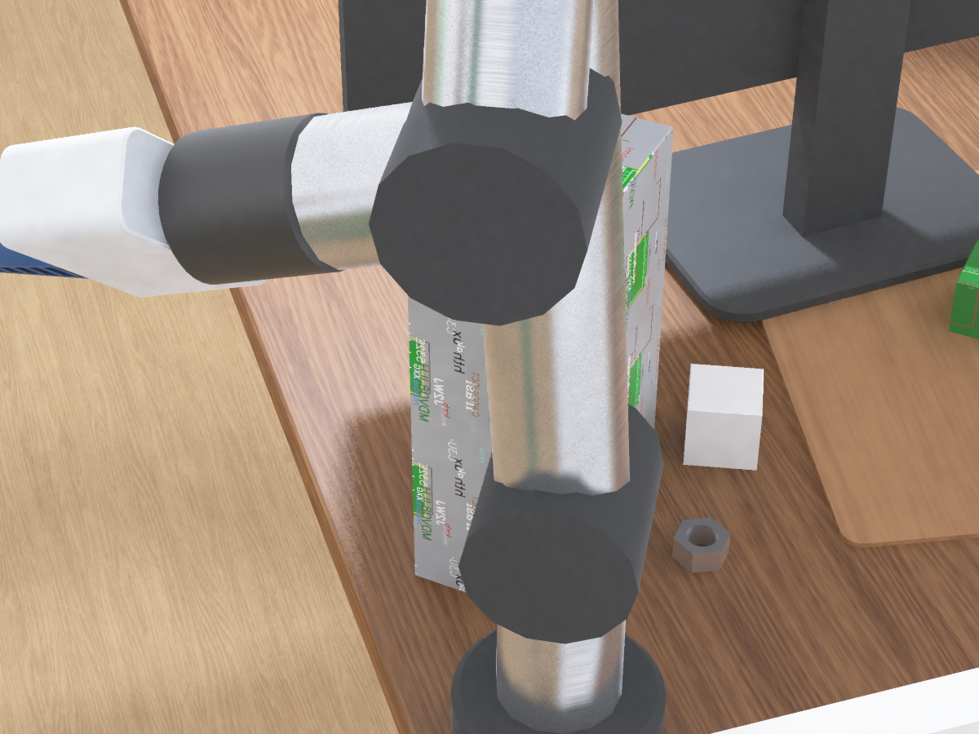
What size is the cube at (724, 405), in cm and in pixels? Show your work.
Real size ≈ 5.4 cm
Edges: (720, 466), (728, 366)
Apparent size = √((728 − 720)² + (466 − 366)²) = 100 px
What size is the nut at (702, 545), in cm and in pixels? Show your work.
Real size ≈ 2.8 cm
Edges: (673, 545), (728, 545)
Apparent size = 728 − 673 = 55 px
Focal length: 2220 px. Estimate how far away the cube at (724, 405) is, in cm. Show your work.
Depth = focal length × real size / apparent size = 2220 × 5.4 / 100 = 119.9 cm
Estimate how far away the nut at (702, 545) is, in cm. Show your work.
Depth = focal length × real size / apparent size = 2220 × 2.8 / 55 = 113.0 cm
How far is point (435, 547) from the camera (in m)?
1.112
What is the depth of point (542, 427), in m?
0.891
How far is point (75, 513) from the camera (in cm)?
242.8
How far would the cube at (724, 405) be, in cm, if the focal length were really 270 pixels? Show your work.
Depth = focal length × real size / apparent size = 270 × 5.4 / 100 = 14.6 cm
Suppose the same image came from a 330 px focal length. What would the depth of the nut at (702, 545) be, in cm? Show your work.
Depth = focal length × real size / apparent size = 330 × 2.8 / 55 = 16.8 cm
